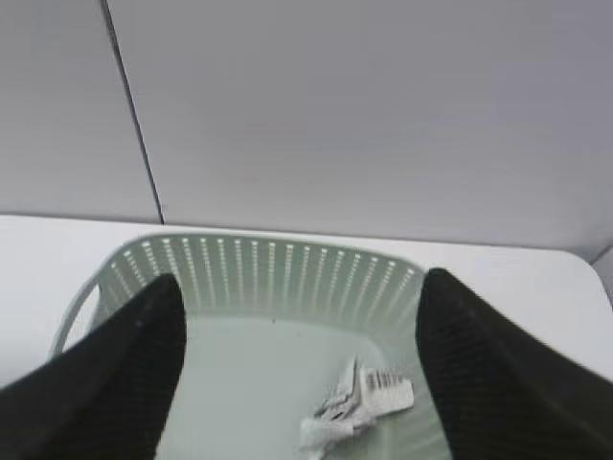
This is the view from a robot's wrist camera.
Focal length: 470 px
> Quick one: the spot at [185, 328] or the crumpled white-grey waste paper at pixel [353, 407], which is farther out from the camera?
the crumpled white-grey waste paper at pixel [353, 407]
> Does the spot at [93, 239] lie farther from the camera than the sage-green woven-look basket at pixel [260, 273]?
yep
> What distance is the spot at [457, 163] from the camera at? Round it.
34 centimetres
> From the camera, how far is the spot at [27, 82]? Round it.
30 centimetres
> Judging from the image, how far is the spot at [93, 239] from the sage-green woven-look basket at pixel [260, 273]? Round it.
15 centimetres
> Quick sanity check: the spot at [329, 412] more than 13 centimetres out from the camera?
yep
